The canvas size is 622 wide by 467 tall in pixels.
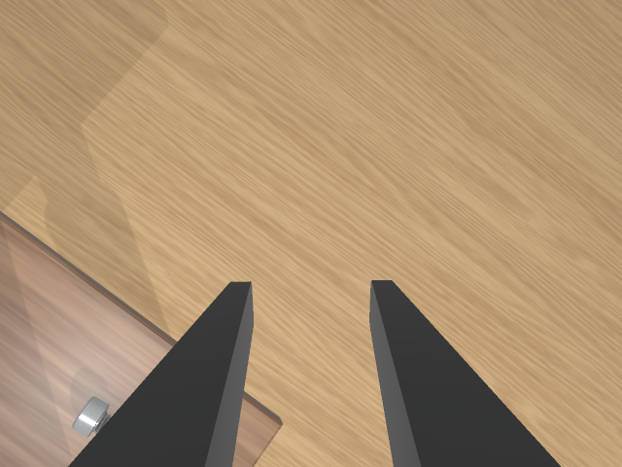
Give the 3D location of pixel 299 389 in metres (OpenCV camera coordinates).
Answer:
(-0.024, 0.338, 1.171)

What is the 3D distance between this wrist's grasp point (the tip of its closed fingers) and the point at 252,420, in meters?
0.311

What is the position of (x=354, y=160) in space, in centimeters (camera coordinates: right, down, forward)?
(10.0, -17.0, 125.3)

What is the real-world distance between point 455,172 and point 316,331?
500 mm

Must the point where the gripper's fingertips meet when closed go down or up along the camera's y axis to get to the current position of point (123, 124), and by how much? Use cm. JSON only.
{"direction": "up", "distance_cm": 25.3}

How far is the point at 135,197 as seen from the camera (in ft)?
3.814

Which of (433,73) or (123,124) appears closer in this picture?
(123,124)

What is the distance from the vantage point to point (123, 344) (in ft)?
1.298

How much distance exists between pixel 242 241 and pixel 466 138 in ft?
1.941

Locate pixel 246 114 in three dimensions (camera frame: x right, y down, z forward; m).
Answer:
(-0.146, -0.269, 1.224)

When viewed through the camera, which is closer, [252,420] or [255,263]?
[252,420]

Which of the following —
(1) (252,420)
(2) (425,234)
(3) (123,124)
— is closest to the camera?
(1) (252,420)

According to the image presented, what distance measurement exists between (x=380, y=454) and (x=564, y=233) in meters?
0.683

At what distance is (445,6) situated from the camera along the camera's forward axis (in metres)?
1.339

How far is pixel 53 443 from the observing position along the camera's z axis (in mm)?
380

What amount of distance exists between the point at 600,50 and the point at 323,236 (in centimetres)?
88.4

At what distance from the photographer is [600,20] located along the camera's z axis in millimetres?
1408

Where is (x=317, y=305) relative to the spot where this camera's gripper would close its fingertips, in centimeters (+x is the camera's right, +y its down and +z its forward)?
(1.4, 14.5, 107.6)

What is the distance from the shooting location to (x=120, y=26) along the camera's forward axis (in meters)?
1.201

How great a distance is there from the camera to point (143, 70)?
1.198m

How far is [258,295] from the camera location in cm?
118.0

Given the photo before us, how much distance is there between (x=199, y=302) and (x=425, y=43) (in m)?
0.815

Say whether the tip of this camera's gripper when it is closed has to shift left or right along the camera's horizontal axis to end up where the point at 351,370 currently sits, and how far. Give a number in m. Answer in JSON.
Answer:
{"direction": "right", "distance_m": 0.089}

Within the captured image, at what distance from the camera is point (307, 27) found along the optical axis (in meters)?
1.273

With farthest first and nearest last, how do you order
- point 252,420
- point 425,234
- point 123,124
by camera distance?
1. point 425,234
2. point 123,124
3. point 252,420

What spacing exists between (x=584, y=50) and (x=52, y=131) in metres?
1.300
